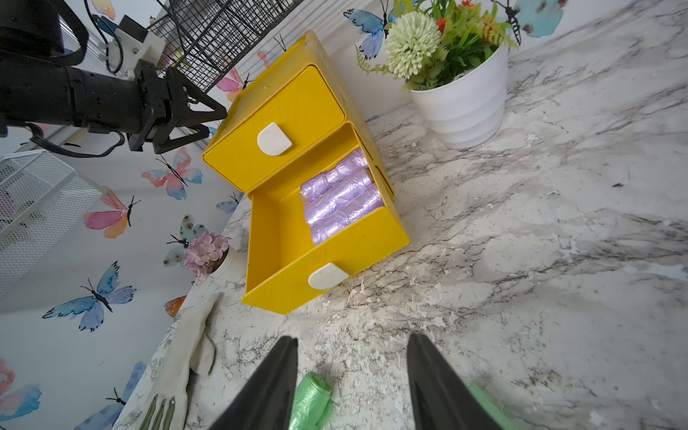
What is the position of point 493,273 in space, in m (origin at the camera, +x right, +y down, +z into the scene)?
(0.158, 0.060, 0.257)

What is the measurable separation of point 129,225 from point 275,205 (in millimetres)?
480

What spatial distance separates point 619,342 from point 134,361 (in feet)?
2.796

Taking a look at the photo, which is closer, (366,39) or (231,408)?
(231,408)

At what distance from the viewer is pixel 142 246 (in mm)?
624

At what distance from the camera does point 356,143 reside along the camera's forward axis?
35.6 cm

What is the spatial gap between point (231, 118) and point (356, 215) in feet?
0.777

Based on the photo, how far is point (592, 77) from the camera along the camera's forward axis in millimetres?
322

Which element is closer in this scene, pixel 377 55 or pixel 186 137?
pixel 186 137

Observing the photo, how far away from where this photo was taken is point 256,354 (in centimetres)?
37.9

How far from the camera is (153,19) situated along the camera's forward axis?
503 millimetres

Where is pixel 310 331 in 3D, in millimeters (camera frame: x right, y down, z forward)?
(-51, 159, 346)

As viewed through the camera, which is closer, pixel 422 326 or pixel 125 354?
pixel 422 326

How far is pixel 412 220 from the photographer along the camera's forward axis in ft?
1.169

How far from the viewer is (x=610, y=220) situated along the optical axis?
22.8 centimetres

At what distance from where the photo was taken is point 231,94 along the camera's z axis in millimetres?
625

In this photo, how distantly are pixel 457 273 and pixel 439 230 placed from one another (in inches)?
2.43

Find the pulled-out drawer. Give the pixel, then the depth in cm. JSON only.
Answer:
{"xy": [276, 230], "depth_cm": 37.1}
